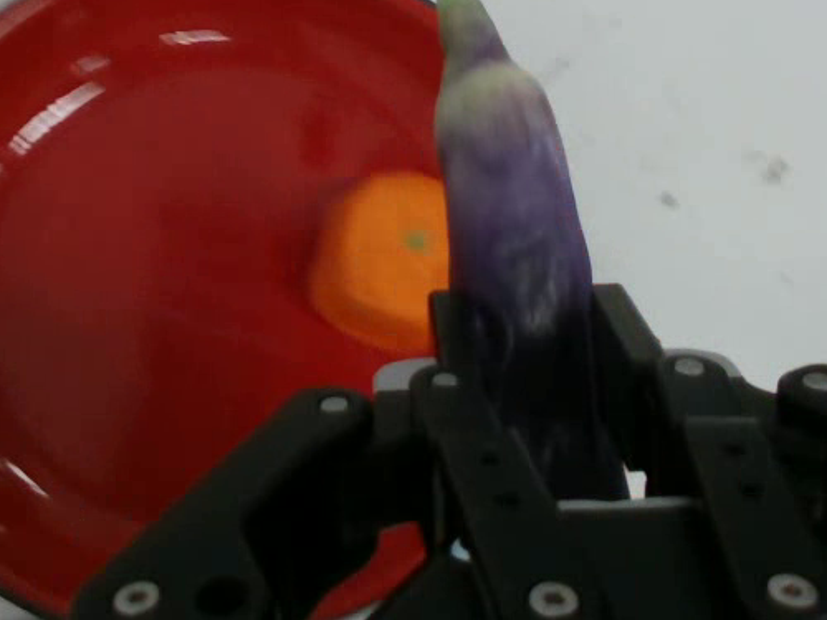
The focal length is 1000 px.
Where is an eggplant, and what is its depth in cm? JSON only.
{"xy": [511, 248], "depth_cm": 19.1}
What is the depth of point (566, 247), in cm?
19.3
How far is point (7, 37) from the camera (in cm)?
33.6
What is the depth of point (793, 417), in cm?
14.7
